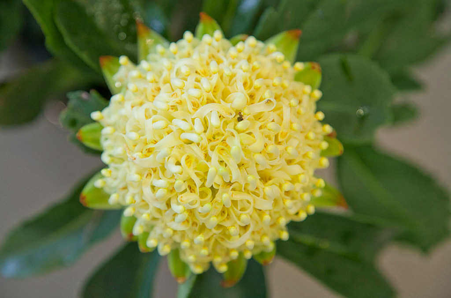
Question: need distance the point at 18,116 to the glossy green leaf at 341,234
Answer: 160 millimetres.

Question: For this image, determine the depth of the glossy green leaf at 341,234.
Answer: 284 millimetres.

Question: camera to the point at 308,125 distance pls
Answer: 216 millimetres.

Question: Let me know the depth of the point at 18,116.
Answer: 278 millimetres.

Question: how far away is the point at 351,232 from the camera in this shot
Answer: 287 millimetres.

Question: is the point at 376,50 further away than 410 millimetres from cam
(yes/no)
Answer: No.

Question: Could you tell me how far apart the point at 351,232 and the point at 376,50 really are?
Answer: 102 millimetres.

